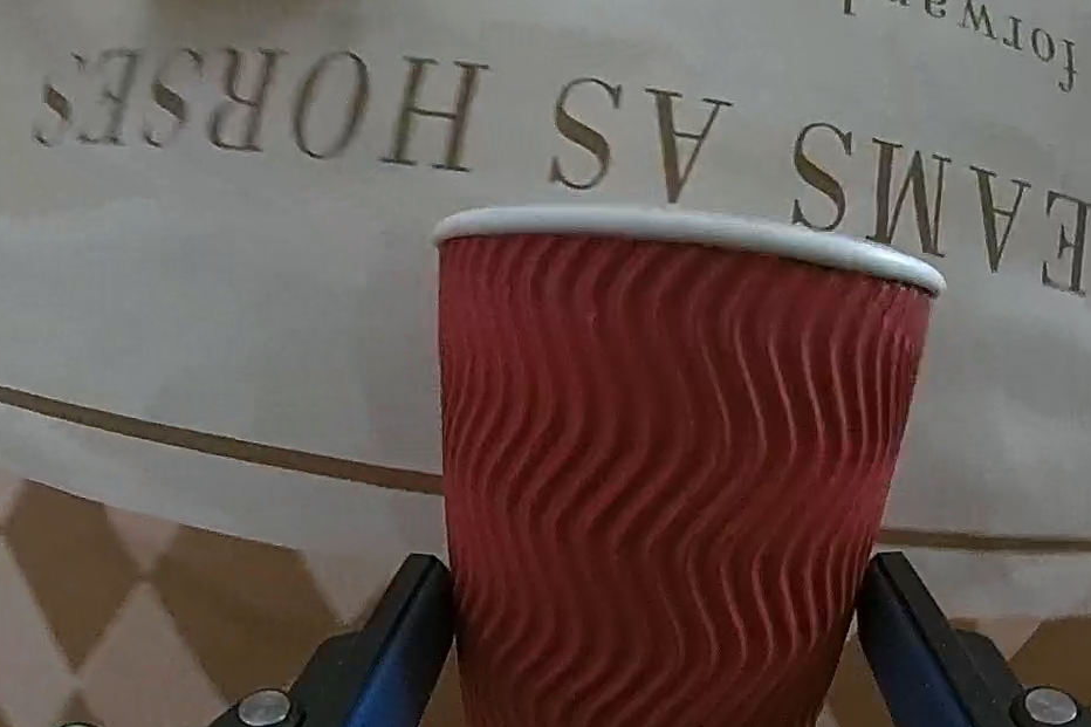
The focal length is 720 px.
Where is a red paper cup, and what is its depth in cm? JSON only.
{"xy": [678, 551], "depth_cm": 8.4}
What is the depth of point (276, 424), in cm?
15.9
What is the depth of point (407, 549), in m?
0.163
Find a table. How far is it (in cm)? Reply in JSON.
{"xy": [63, 587], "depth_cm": 15.0}
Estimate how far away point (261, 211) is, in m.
0.157
